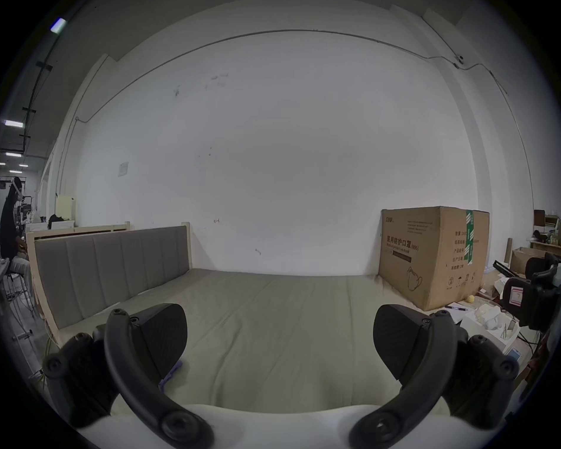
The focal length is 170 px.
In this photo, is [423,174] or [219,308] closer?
[219,308]

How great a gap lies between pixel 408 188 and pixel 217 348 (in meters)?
1.541

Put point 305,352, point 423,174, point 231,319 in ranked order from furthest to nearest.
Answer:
point 423,174, point 231,319, point 305,352

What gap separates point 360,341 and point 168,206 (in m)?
1.630

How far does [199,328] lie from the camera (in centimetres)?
51.1

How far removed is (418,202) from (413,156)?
388 mm

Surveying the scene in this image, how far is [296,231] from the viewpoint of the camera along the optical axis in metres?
1.185

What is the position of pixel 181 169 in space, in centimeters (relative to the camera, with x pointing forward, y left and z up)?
(126.3, 87.5, 48.6)

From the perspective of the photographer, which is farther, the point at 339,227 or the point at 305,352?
the point at 339,227

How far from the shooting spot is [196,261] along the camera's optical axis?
50.30 inches

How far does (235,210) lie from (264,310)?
77.6cm

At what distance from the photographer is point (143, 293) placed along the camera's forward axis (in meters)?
0.684

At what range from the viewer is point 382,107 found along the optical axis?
104.4cm

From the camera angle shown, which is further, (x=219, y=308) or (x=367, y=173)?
(x=367, y=173)

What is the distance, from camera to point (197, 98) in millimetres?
1224

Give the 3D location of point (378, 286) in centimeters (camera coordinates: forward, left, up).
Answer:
(89.1, -61.2, -38.9)

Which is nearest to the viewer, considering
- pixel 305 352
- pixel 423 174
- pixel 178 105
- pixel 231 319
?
pixel 305 352

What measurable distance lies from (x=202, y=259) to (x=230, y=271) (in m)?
0.264

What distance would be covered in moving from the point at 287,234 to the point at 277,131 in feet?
2.604

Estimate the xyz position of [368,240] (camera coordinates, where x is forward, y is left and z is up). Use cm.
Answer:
(113.1, -65.0, -12.0)

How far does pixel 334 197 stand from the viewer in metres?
1.145

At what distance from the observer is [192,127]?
123.9 cm

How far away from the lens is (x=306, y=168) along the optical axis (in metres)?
1.156
